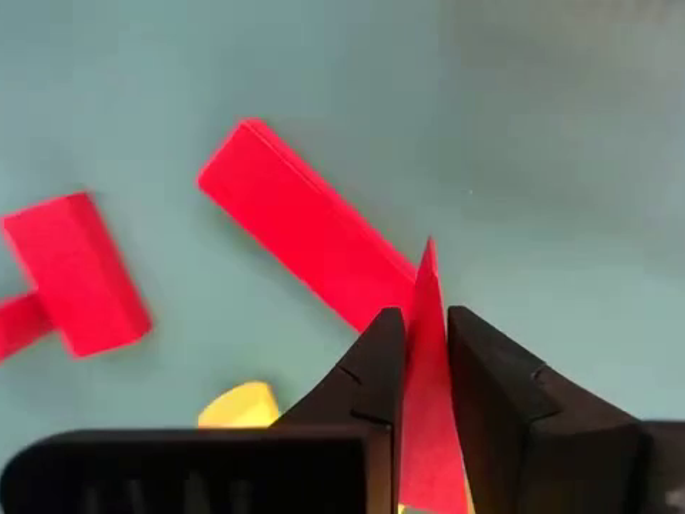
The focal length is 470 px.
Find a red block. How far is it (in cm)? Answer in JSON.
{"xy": [257, 179], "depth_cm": 16.1}
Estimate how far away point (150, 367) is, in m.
0.204
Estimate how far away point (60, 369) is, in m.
0.210
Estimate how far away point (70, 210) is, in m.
0.172
